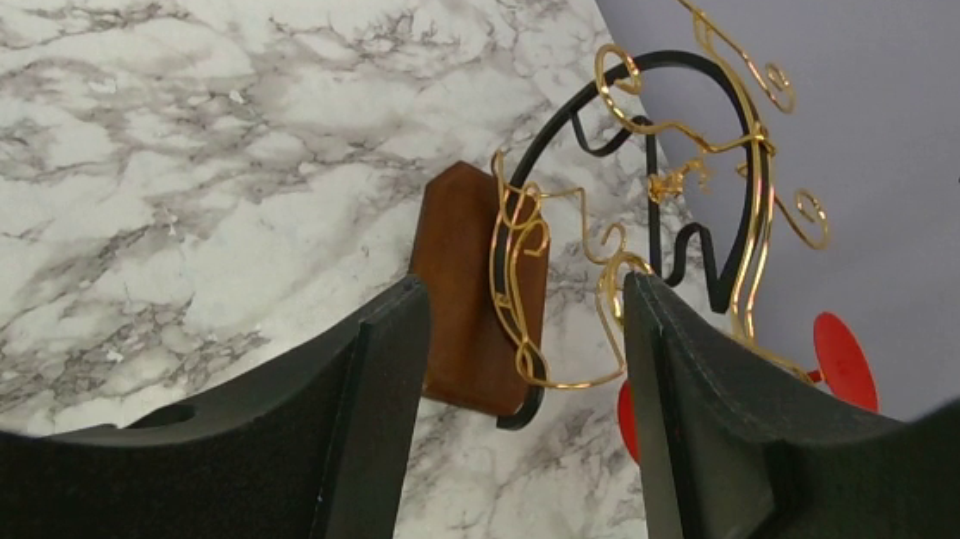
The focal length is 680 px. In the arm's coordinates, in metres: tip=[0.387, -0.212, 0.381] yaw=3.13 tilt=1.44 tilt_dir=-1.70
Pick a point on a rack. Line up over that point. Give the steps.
Rack: at (673, 178)
Going straight down, the gripper lands at: (135, 476)
Gap right in the image ~ 0.232 m
Gap up in the image ~ 0.187 m
Image right, in the arm's axes = (cos(yaw), sin(yaw)) = (cos(3.13), sin(3.13)) = (-1.000, 0.012)
Image up, in the arm's axes = (-sin(yaw), cos(yaw)) = (-0.012, -1.000)
Move = gap right * image right + gap up * image up = 0.232 * (-1.000, 0.012) + 0.187 * (-0.012, -1.000) = (-0.234, -0.184) m
Goal = tip + move = (0.387, -0.212) + (-0.234, -0.184) = (0.153, -0.396) m
Length of the move = sqrt((-0.234)**2 + (-0.184)**2) = 0.298 m
Lined up before the move (within 0.02 m)? 0.298 >= 0.02, so no
